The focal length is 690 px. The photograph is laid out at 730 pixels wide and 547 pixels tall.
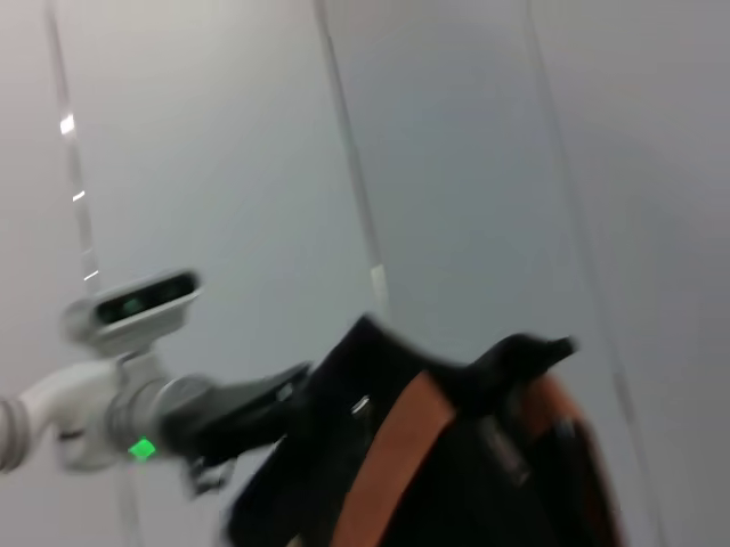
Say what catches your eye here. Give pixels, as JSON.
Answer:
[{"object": "bag", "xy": [456, 467]}]

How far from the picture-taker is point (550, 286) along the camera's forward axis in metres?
0.73

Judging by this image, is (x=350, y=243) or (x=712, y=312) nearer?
(x=712, y=312)

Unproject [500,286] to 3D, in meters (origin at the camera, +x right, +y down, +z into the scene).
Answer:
(0.143, 0.013, 0.774)

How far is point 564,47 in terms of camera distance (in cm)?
69.6

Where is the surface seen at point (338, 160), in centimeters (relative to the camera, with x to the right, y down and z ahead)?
(-4.7, -15.7, 94.1)

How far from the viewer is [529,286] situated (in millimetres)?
744

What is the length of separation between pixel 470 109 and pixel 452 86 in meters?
0.04

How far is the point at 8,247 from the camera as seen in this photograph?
0.82 metres

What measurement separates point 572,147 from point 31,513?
2.321 ft

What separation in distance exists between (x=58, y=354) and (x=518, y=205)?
0.56 m

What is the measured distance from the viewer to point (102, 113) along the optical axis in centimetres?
87.3

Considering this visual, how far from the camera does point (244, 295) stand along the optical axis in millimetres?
886

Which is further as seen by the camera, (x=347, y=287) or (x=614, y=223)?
(x=347, y=287)

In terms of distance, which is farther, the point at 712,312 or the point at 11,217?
the point at 11,217

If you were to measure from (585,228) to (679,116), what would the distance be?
0.13 m

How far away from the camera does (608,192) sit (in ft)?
2.19

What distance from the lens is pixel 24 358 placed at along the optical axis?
2.648ft
